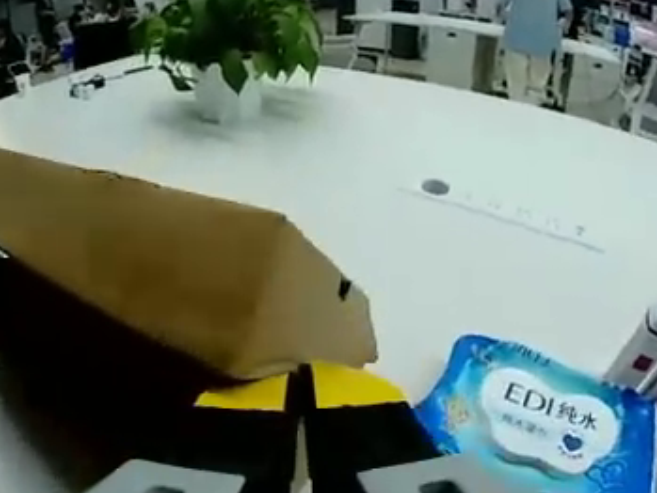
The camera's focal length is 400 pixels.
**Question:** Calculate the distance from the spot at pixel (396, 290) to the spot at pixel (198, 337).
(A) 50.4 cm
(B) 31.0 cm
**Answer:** B

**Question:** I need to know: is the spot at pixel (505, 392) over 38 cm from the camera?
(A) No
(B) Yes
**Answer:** A

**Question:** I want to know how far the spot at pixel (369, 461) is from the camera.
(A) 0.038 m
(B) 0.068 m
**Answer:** B

